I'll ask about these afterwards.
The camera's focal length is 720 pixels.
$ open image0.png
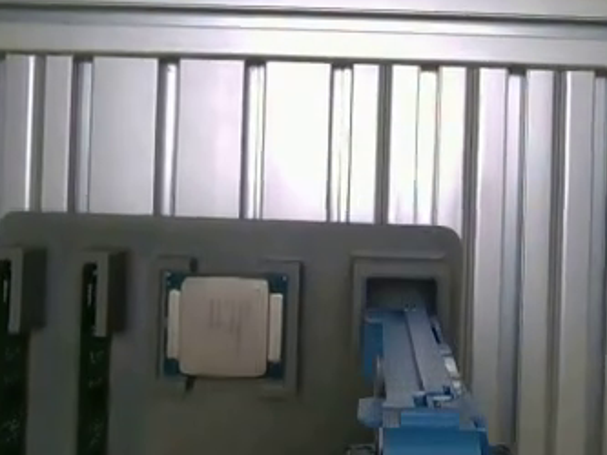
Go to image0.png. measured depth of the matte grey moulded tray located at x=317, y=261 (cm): 31.7
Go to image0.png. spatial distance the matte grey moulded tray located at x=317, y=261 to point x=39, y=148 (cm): 13.8
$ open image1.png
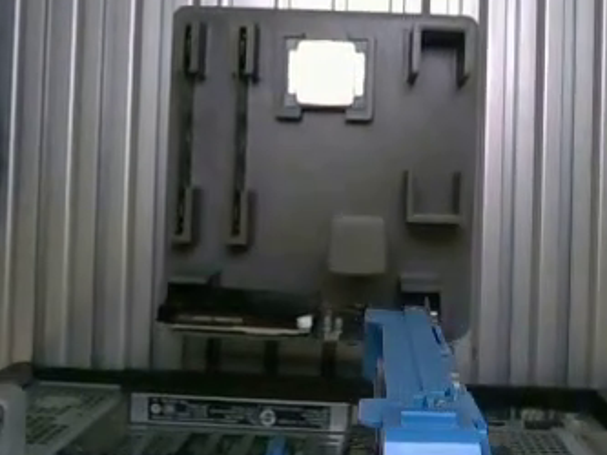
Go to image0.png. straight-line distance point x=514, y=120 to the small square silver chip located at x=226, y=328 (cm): 15.7
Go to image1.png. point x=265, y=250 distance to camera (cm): 47.9
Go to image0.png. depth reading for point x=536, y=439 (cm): 32.1
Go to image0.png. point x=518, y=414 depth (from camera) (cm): 32.0
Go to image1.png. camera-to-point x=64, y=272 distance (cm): 50.1
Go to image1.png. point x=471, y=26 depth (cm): 46.6
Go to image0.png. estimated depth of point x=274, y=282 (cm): 31.1
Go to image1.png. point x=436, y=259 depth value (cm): 47.3
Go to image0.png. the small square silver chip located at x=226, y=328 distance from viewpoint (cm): 30.7
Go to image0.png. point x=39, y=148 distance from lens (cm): 33.6
